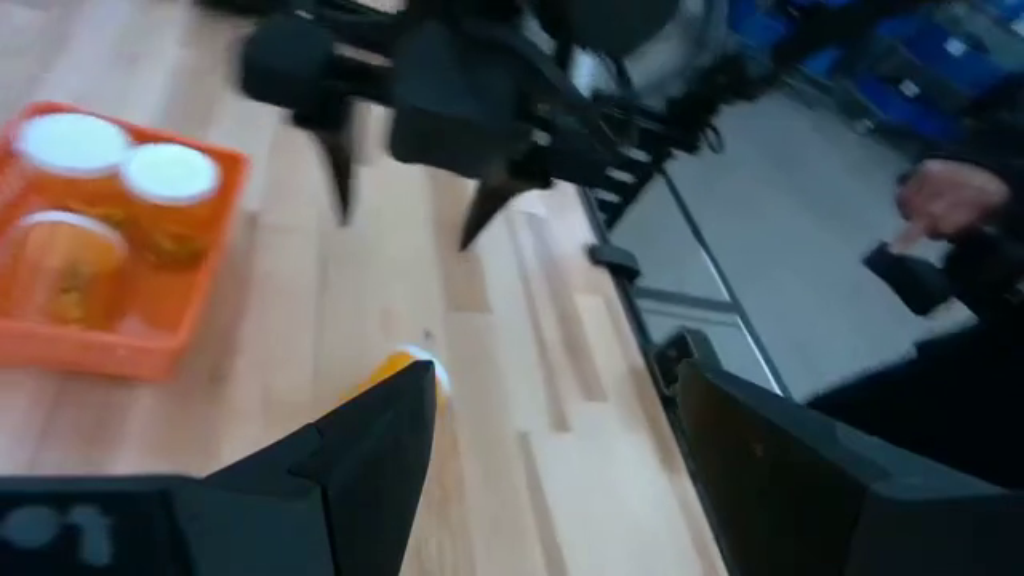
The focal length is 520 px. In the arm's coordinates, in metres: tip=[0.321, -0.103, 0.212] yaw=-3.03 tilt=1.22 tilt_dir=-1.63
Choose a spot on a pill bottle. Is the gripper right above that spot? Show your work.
Pill bottle: at (72, 146)
Where the gripper would land: below the picture
Offset right in the picture: about -0.206 m
Offset up in the picture: about 0.181 m
Picture right, in the arm's axes = (cos(yaw), sin(yaw)) = (cos(-3.03), sin(-3.03)) = (-0.994, -0.111)
Picture up, in the arm's axes = (-sin(yaw), cos(yaw)) = (0.111, -0.994)
Move = offset right * picture right + offset up * picture up = -0.206 * (-0.994, -0.111) + 0.181 * (0.111, -0.994) = (0.225, -0.157) m
New position = tip + move = (0.321, -0.103) + (0.225, -0.157) = (0.546, -0.260) m
Distance to move = sqrt(0.225^2 + (-0.157)^2) = 0.274 m
Lined up (within 0.02 m)? 0.274 >= 0.02, so no
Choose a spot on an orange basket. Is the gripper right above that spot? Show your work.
Orange basket: at (133, 351)
Where the gripper would land: below the picture
Offset right in the picture: about -0.132 m
Offset up in the picture: about 0.089 m
Picture right, in the arm's axes = (cos(yaw), sin(yaw)) = (cos(-3.03), sin(-3.03)) = (-0.994, -0.111)
Picture up, in the arm's axes = (-sin(yaw), cos(yaw)) = (0.111, -0.994)
Move = offset right * picture right + offset up * picture up = -0.132 * (-0.994, -0.111) + 0.089 * (0.111, -0.994) = (0.141, -0.074) m
New position = tip + move = (0.321, -0.103) + (0.141, -0.074) = (0.462, -0.177) m
Distance to move = sqrt(0.141^2 + (-0.074)^2) = 0.159 m
Lined up (within 0.02 m)? 0.159 >= 0.02, so no
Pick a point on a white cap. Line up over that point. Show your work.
White cap: at (168, 173)
Where the gripper would land: below the picture
Offset right in the picture: about -0.162 m
Offset up in the picture: about 0.186 m
Picture right, in the arm's axes = (cos(yaw), sin(yaw)) = (cos(-3.03), sin(-3.03)) = (-0.994, -0.111)
Picture up, in the arm's axes = (-sin(yaw), cos(yaw)) = (0.111, -0.994)
Move = offset right * picture right + offset up * picture up = -0.162 * (-0.994, -0.111) + 0.186 * (0.111, -0.994) = (0.182, -0.167) m
New position = tip + move = (0.321, -0.103) + (0.182, -0.167) = (0.503, -0.270) m
Distance to move = sqrt(0.182^2 + (-0.167)^2) = 0.247 m
Lined up already (within 0.02 m)? 0.247 >= 0.02, so no
